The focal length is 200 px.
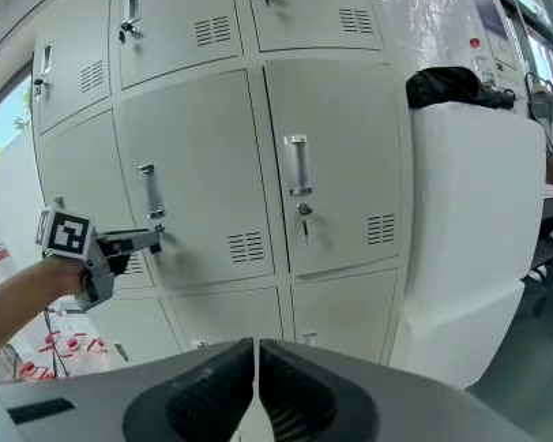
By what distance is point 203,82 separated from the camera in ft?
1.147

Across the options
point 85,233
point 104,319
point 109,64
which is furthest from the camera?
point 104,319

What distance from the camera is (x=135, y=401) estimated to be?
3.8cm

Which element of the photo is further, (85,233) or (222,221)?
(222,221)

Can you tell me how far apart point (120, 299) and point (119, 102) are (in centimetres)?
48.7

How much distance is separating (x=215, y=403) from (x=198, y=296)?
1.424 ft

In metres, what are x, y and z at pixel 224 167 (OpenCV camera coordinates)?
(-0.101, -0.106, 0.388)

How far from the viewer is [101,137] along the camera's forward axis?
34.9cm

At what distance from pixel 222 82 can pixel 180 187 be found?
225 millimetres

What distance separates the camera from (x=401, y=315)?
0.508 metres

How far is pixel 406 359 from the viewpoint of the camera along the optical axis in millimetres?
464

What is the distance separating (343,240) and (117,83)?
1.976 ft

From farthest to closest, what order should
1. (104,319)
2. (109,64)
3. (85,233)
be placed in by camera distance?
1. (104,319)
2. (109,64)
3. (85,233)

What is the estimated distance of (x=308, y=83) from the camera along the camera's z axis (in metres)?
0.365

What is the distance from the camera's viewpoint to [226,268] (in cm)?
43.4

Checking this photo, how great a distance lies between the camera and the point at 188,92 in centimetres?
35.1

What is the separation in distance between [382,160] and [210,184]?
0.357m

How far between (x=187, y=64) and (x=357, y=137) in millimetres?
370

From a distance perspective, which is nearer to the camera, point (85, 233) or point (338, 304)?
point (85, 233)

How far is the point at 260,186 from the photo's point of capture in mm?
403

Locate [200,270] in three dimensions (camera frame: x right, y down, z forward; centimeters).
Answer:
(-16.9, 11.1, 43.2)

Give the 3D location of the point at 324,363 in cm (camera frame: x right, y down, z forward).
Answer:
(2.0, 5.6, 7.0)

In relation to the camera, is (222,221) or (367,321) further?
(367,321)
